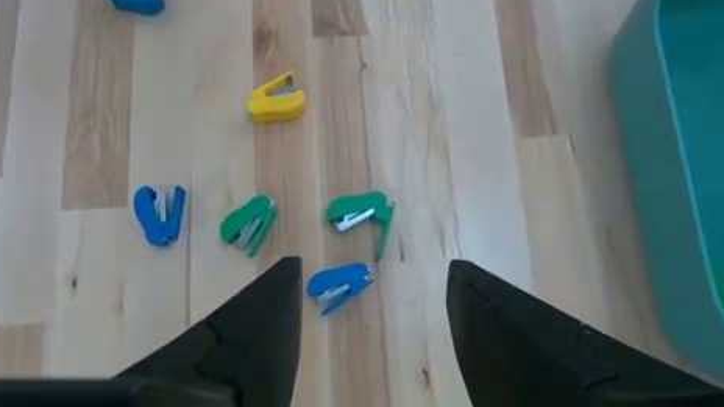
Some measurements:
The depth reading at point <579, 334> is seven centimetres.
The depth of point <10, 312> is thirty-one centimetres.
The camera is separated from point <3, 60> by thirty-five centimetres.
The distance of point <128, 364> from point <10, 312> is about nine centimetres.
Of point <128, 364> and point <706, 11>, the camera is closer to point <128, 364>.
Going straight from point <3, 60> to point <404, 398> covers thirty-seven centimetres.
